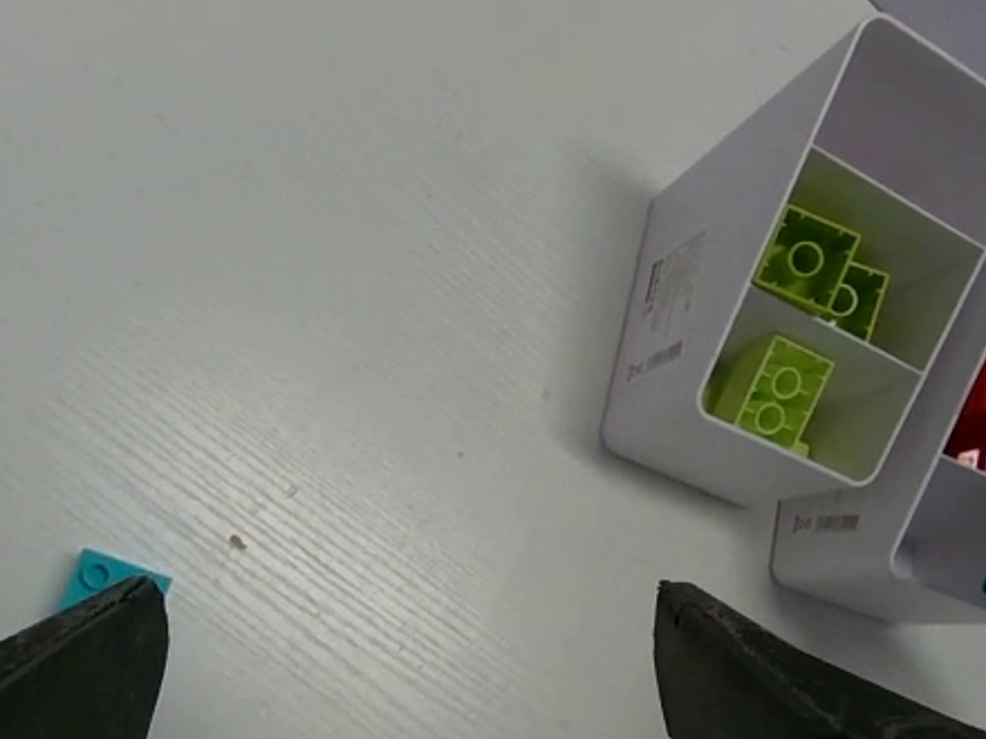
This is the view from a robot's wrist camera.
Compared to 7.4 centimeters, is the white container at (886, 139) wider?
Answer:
yes
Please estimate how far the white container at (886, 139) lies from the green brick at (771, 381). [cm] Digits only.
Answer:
11.7
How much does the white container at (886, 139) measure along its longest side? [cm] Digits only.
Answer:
19.5
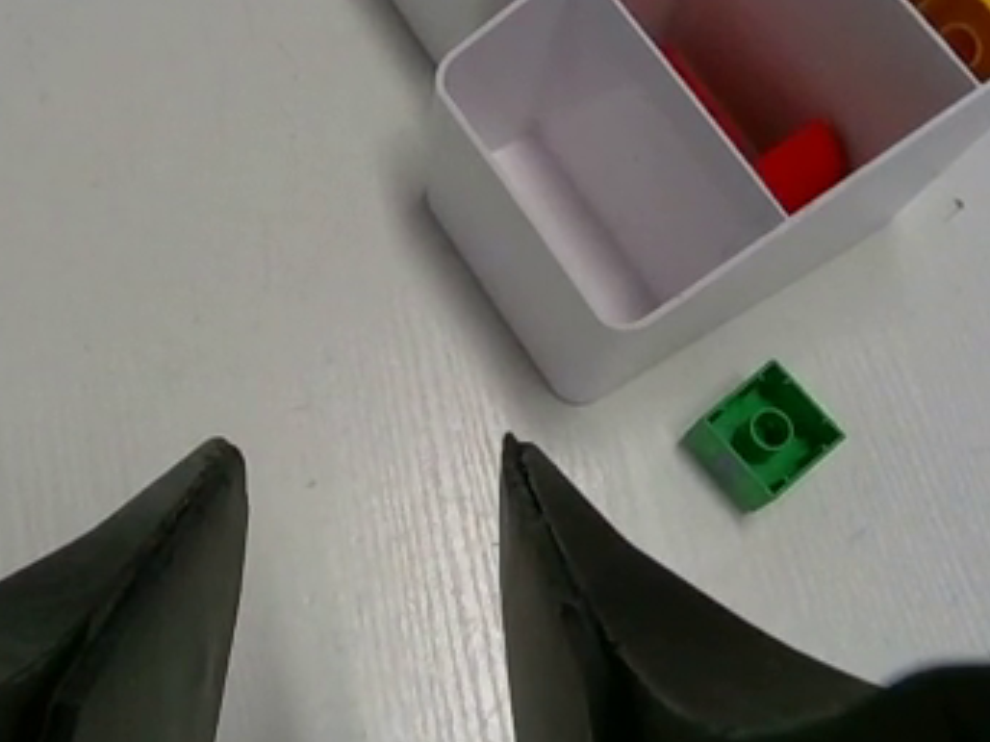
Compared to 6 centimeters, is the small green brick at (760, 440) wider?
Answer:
no
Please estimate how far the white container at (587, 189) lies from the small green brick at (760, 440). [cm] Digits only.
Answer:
9.8
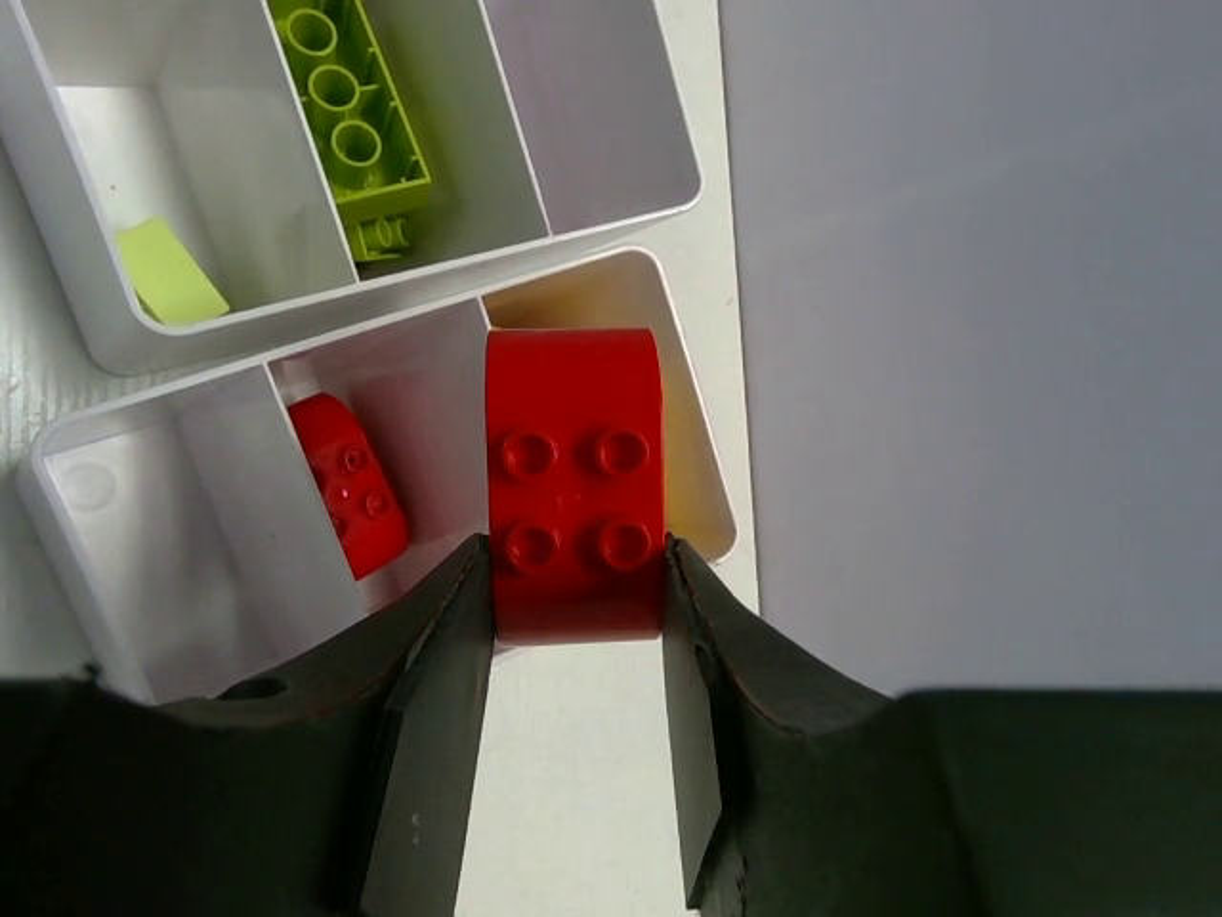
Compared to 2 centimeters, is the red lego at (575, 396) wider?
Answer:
yes
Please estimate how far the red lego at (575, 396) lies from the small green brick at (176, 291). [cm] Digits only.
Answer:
15.1
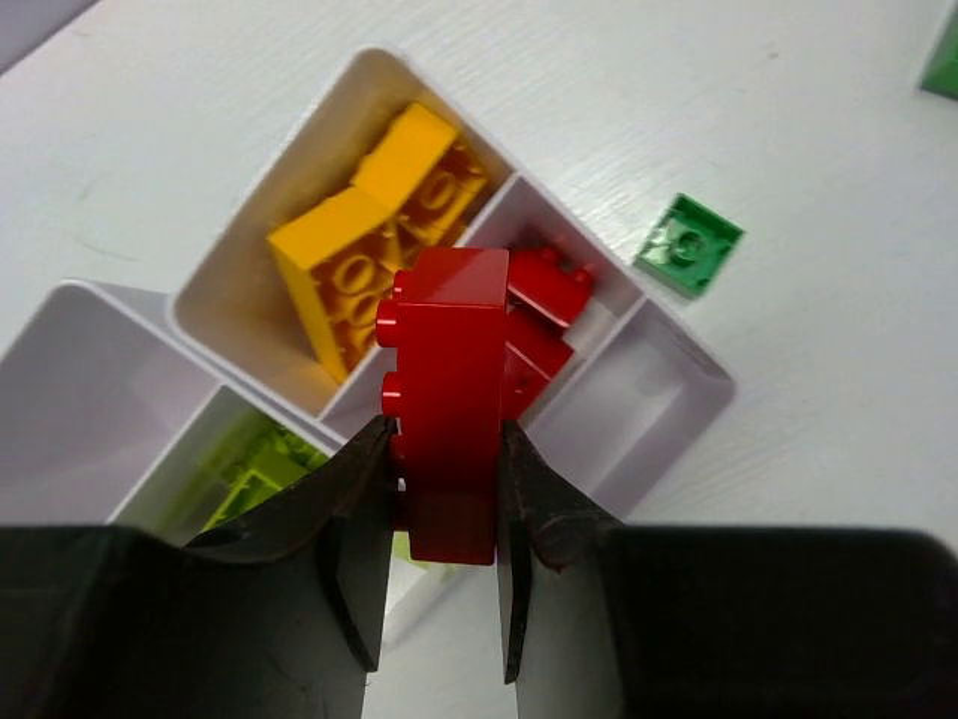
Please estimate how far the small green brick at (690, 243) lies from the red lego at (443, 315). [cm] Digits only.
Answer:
18.7
